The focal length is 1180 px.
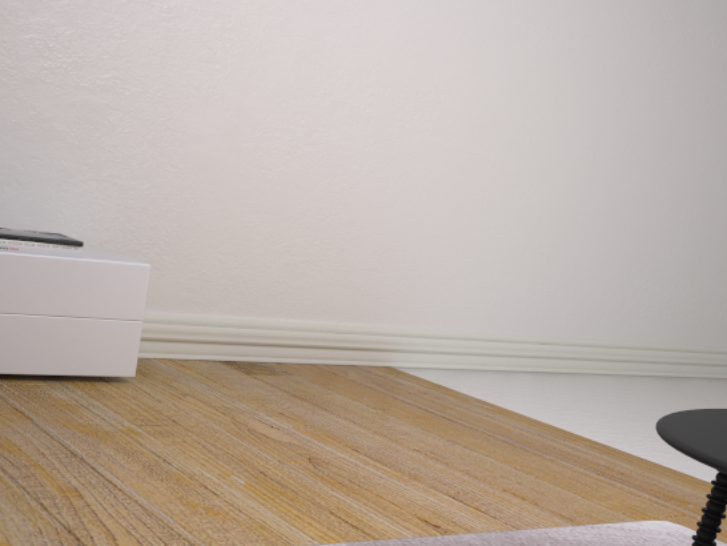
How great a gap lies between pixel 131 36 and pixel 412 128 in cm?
136

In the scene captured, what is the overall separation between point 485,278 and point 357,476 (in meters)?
2.48

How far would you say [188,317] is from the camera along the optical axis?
192 inches

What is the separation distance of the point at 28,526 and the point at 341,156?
2860 millimetres

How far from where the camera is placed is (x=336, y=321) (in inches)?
207

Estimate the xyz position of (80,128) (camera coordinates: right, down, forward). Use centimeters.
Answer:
(-106, -55, 454)

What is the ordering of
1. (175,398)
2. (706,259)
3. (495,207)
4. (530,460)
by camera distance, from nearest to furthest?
1. (530,460)
2. (175,398)
3. (495,207)
4. (706,259)

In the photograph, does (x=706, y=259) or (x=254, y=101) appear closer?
(x=254, y=101)

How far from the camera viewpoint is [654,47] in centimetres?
606

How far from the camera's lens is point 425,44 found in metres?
5.30

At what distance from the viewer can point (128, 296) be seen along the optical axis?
4180 mm

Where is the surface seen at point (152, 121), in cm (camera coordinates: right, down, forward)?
(-82, -59, 468)

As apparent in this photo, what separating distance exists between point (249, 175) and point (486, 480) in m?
1.97

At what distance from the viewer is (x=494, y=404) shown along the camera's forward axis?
4866mm

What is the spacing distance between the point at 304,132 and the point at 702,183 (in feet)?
8.27

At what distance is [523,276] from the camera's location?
579 cm

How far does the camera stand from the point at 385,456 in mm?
3615

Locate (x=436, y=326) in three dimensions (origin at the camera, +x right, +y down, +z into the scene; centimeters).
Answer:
(34, 25, 555)

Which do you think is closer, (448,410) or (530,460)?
(530,460)

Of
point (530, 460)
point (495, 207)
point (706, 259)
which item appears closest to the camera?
point (530, 460)

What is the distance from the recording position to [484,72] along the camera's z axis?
5496 mm

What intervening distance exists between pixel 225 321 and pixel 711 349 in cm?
302
